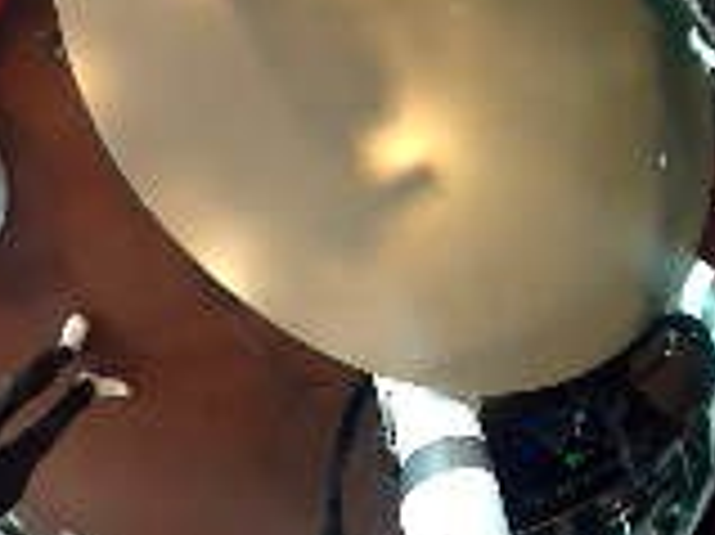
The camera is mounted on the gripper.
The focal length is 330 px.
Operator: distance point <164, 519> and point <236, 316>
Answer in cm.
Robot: 172.2 centimeters
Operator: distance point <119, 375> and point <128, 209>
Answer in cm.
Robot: 82.5 centimeters
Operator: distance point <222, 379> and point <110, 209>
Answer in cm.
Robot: 82.9 centimeters
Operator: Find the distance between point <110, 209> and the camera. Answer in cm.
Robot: 96.8 centimeters
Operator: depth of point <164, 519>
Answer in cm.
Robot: 169.2 centimeters
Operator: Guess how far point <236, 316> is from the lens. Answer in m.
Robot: 1.179 meters
